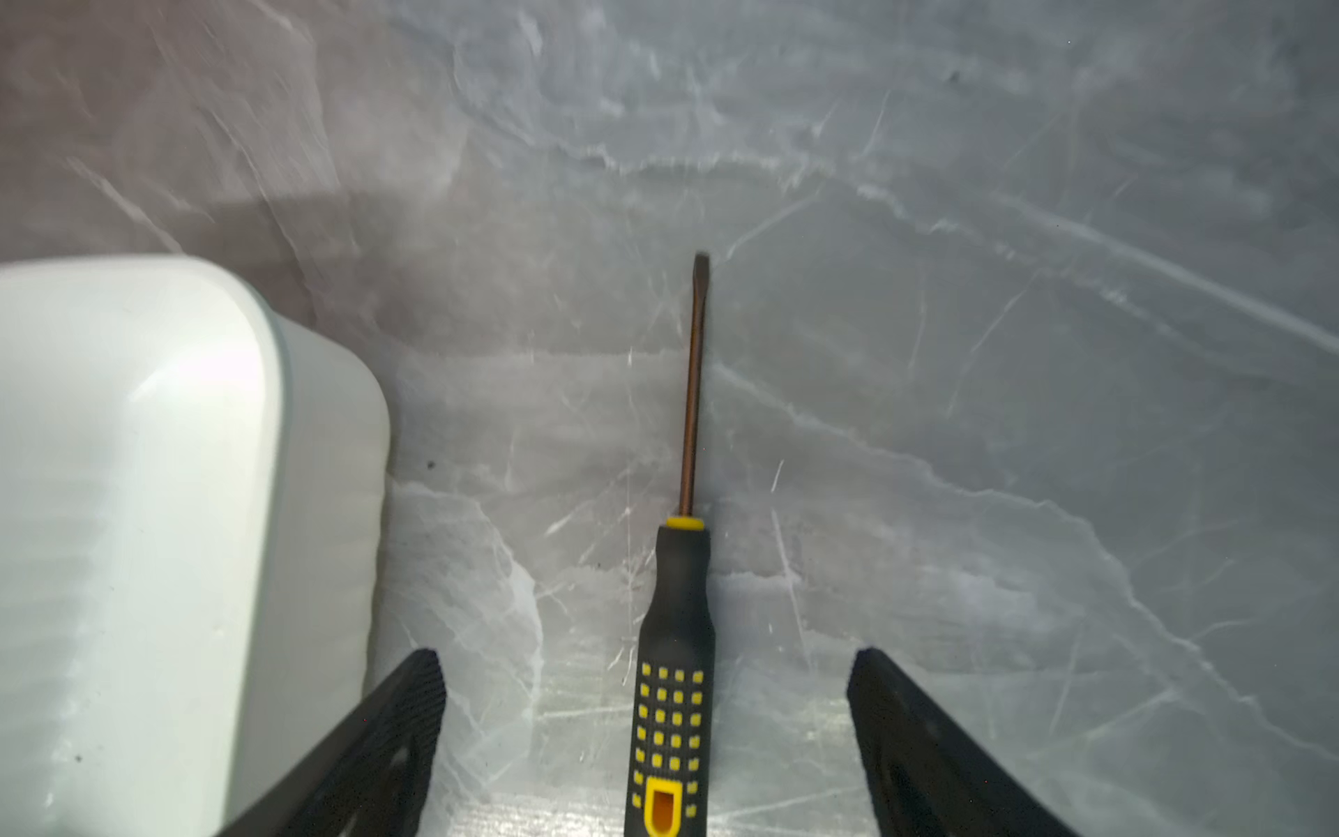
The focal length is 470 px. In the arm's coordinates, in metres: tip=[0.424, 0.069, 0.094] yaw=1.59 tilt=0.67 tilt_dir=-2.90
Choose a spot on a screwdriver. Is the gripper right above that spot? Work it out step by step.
Screwdriver: at (676, 640)
Where the gripper would land: (685, 606)
Offset right in the image ≈ -0.002 m
Offset up in the image ≈ -0.009 m
Image right, in the arm's axes = (cos(yaw), sin(yaw)) = (cos(1.59), sin(1.59)) = (-0.019, 1.000)
Image up, in the arm's axes = (-sin(yaw), cos(yaw)) = (-1.000, -0.019)
Move = offset right × image right + offset up × image up = -0.002 × (-0.019, 1.000) + (-0.009) × (-1.000, -0.019) = (0.009, -0.002) m
Goal = tip + move = (0.424, 0.069) + (0.009, -0.002) = (0.433, 0.067) m
Length of the move = √(0.009² + (-0.002)²) = 0.009 m
Lined up (within 0.02 m)? 0.009 < 0.02, so yes
